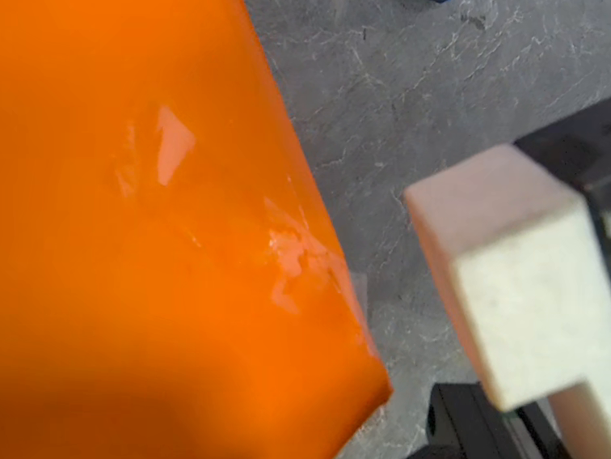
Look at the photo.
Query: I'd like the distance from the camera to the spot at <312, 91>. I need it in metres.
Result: Around 0.243 metres
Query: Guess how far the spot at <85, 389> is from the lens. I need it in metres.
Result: Around 0.084 metres
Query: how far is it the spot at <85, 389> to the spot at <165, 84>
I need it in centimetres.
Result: Around 4.8 centimetres
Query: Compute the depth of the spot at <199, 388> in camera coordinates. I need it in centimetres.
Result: Around 9.6 centimetres
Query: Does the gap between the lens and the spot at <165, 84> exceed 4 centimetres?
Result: Yes
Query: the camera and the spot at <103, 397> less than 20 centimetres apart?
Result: Yes
